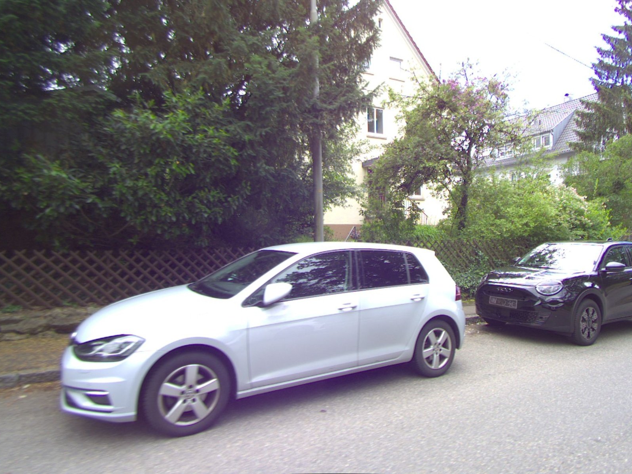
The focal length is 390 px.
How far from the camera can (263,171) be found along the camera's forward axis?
6480 millimetres

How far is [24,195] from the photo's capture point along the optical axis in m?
5.30

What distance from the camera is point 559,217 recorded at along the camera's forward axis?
11.5 m

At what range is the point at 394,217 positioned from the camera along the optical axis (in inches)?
487

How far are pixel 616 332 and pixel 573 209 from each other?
7.36 m

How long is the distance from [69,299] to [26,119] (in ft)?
7.70

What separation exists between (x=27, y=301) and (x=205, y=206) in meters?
2.60

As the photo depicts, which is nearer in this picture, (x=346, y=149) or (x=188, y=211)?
(x=188, y=211)

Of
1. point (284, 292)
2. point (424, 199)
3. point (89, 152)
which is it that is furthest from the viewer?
point (424, 199)

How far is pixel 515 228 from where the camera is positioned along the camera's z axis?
31.3 ft

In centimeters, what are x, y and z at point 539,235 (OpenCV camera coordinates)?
(636, -4, 1068)

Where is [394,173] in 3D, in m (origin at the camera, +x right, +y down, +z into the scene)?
(2.34, -1.82, 11.40)

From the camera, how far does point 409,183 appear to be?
493 inches

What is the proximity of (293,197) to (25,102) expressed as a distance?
4077 mm

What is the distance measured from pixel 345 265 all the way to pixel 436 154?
26.5 ft

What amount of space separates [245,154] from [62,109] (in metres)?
2.43

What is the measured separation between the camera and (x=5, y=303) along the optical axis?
5.27 metres

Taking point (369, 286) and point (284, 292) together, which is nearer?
point (284, 292)

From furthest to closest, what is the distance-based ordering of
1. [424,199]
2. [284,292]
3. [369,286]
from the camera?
[424,199] > [369,286] > [284,292]

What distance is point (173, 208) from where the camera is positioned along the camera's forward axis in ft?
18.8

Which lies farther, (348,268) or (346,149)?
(346,149)

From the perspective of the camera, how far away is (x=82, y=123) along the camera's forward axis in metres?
5.80

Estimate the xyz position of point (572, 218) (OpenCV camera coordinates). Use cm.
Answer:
(696, -48, 1015)
